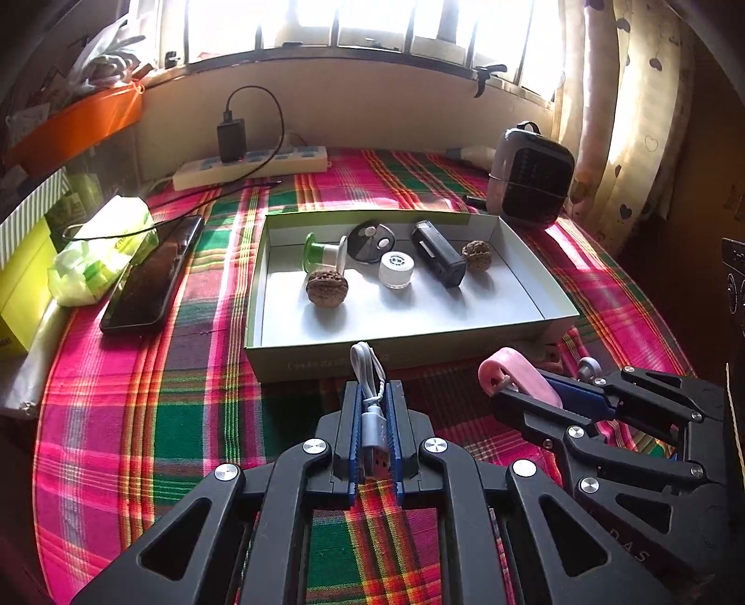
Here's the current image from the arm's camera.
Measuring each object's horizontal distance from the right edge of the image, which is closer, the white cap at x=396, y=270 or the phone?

The white cap.

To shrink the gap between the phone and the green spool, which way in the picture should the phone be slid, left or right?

Right.

